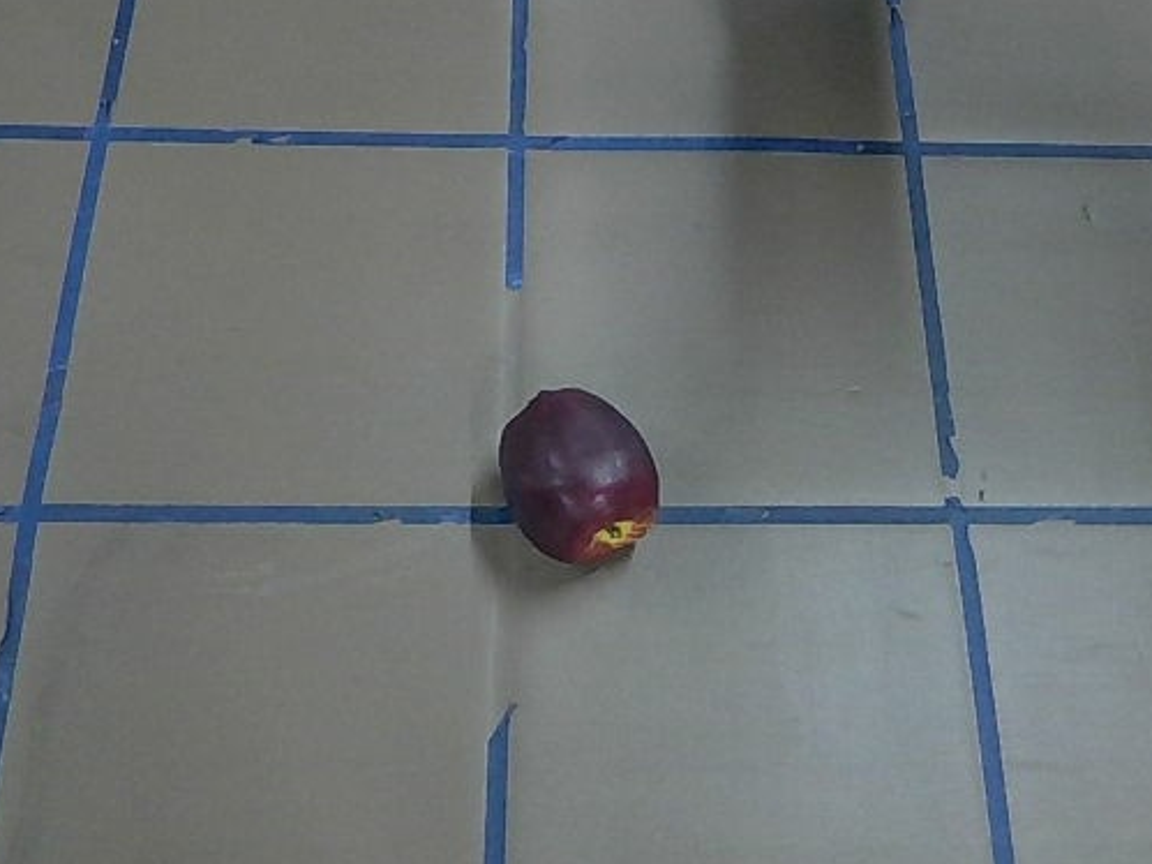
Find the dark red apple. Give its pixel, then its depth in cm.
(580, 479), 79.3 cm
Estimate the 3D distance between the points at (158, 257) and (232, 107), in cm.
11.3
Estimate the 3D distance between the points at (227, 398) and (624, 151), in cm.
27.6
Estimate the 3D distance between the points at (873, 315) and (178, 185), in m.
0.412
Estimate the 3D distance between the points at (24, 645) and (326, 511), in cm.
16.1
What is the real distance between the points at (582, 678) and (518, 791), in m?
0.064
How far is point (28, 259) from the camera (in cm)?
91.4
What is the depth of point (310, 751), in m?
0.787
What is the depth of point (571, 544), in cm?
80.3
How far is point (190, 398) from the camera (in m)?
0.877
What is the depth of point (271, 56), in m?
0.995
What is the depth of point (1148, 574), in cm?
85.4
